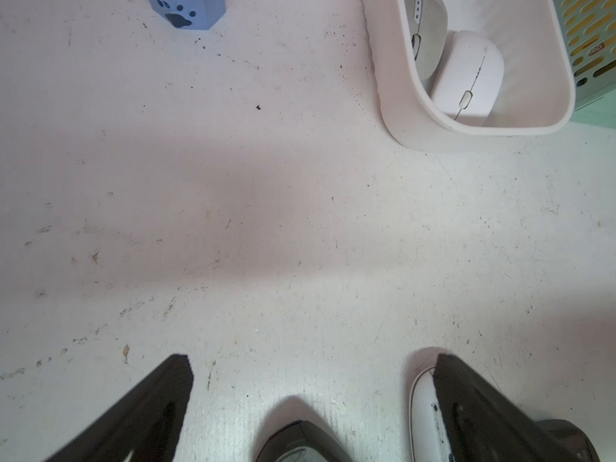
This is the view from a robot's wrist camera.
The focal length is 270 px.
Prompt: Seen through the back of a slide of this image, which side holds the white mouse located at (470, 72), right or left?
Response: left

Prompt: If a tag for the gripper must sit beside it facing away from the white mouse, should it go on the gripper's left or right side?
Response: left

